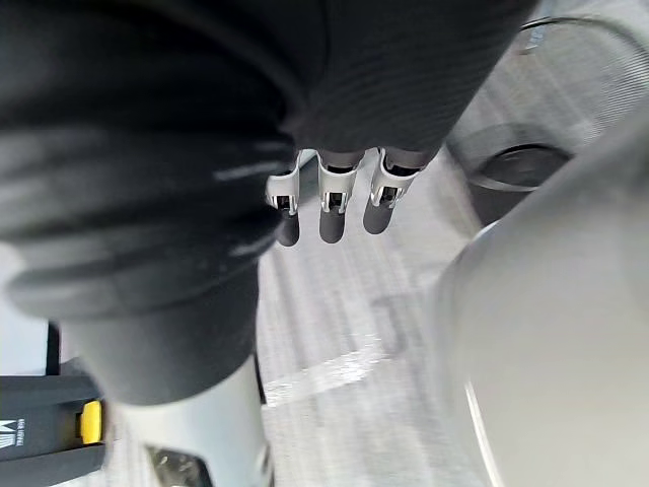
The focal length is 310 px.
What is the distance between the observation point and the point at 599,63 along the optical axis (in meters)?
0.50

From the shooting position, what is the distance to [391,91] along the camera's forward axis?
0.06 meters

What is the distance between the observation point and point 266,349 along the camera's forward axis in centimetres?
73.8

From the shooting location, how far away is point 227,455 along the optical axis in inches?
2.40

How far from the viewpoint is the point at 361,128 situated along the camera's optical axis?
73 mm

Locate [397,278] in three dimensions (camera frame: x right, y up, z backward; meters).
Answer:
(0.161, -0.046, -0.600)

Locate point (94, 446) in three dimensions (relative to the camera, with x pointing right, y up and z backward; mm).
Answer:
(-636, -557, -886)

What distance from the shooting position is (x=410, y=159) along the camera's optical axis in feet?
0.36

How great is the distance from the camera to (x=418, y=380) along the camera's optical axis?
54.2cm

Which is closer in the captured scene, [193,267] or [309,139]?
[193,267]

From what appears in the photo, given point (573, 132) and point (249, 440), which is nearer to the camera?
point (249, 440)

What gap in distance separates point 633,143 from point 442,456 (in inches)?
20.35

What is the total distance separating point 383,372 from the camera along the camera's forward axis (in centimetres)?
57.6

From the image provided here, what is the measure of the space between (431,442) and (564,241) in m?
0.46

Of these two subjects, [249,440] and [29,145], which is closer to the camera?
[29,145]

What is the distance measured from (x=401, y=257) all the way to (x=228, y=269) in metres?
0.58

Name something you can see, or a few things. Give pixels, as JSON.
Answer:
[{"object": "black mesh bin", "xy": [568, 71]}]

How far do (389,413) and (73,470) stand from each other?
90.1cm
